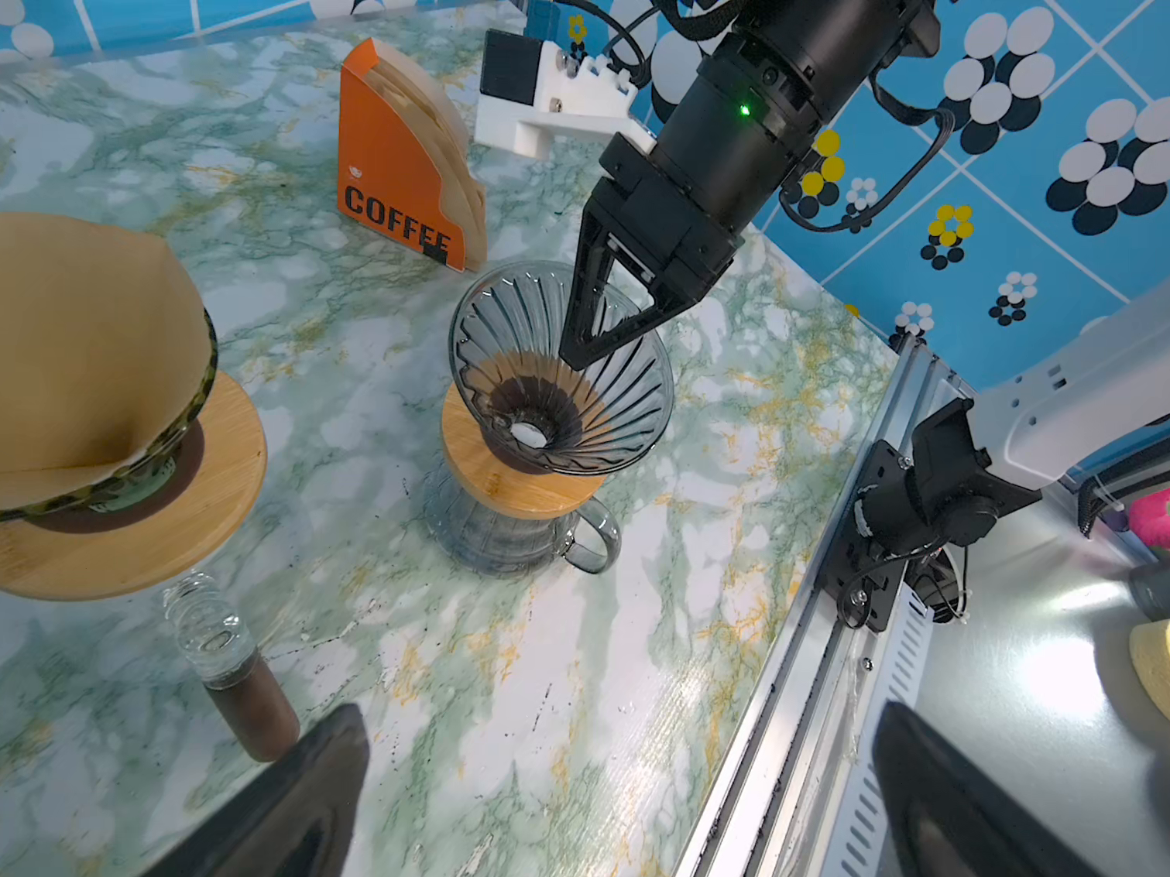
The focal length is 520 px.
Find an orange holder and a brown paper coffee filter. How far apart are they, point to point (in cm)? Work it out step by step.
Orange holder: pixel (389, 161), depth ≈ 39.8 cm
Brown paper coffee filter: pixel (2, 345), depth ≈ 17.1 cm
Difference in the image plane ≈ 16.9 cm
Depth difference = 39.8 − 17.1 = 22.7 cm
Straight-line distance = √(difference in the image plane² + depth difference²) = √(16.9² + 22.7²) = 28.3 cm
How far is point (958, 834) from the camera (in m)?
0.072
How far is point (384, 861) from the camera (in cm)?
26.8
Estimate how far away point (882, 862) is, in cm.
36.4
